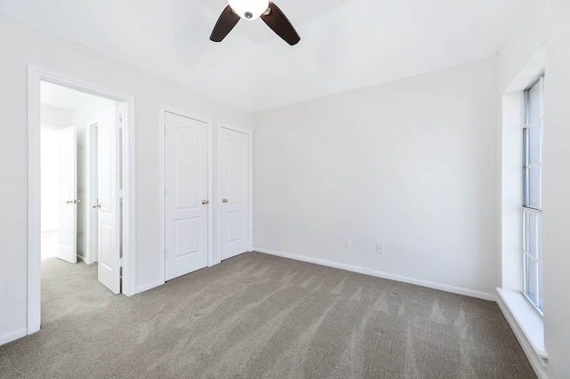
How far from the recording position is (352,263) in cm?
332

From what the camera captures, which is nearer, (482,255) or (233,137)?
(482,255)

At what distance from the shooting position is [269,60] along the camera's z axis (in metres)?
3.29

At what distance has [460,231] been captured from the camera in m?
2.62

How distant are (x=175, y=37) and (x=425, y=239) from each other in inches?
145

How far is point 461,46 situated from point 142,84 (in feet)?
11.6

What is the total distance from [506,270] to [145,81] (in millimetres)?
4318

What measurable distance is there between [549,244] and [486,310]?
51.7 inches

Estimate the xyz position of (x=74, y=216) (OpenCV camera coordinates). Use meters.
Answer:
(-3.23, 0.42, 3.54)

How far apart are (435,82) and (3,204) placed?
431 cm

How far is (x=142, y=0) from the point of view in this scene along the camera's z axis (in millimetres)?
2086

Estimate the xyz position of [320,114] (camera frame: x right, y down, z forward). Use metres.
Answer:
(0.54, -1.16, 3.55)

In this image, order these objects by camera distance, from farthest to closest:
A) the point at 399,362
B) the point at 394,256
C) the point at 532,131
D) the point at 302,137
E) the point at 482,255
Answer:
the point at 302,137
the point at 394,256
the point at 482,255
the point at 532,131
the point at 399,362

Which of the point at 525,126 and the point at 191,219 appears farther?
the point at 191,219

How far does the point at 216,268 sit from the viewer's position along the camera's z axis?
3416 millimetres

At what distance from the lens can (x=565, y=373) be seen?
1.22m

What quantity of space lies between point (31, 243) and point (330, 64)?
3587 millimetres

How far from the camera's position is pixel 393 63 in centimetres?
280

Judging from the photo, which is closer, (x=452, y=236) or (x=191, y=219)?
(x=452, y=236)

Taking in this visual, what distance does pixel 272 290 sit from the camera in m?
2.71

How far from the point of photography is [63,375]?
4.87ft

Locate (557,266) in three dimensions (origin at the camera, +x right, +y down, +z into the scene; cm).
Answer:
(151, 43, 128)

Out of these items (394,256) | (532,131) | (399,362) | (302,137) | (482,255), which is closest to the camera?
(399,362)
